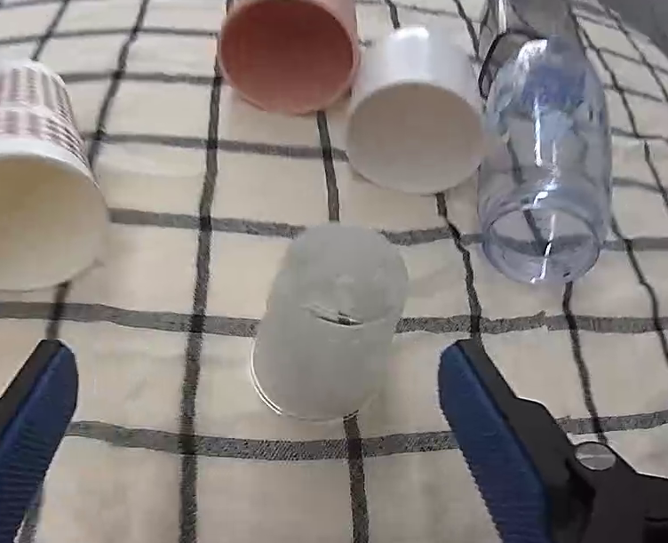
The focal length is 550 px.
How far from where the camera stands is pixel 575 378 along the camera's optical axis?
22.8 cm

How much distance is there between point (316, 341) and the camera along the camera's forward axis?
0.531ft

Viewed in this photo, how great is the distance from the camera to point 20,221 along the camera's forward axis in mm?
182

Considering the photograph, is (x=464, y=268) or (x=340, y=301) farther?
(x=464, y=268)

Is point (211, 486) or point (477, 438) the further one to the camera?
point (211, 486)

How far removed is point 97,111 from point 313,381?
0.637ft

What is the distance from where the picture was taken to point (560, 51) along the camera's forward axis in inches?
10.05

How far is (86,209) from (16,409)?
12.6 cm

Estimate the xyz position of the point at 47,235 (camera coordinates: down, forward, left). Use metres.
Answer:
(-0.012, 0.192, 0.111)

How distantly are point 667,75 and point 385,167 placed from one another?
1.102ft

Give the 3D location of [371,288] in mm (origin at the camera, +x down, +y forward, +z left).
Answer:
(5, 161, -11)

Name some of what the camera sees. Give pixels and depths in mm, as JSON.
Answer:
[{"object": "frosted plastic cup", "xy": [329, 322], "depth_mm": 156}, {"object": "checked tablecloth", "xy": [264, 531], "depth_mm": 173}]

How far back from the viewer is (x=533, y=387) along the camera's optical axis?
0.222 metres

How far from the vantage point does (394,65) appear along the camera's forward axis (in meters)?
0.233

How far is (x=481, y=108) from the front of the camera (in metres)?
0.234

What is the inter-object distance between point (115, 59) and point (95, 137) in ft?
0.227

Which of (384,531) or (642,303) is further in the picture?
(642,303)

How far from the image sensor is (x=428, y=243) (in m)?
0.256
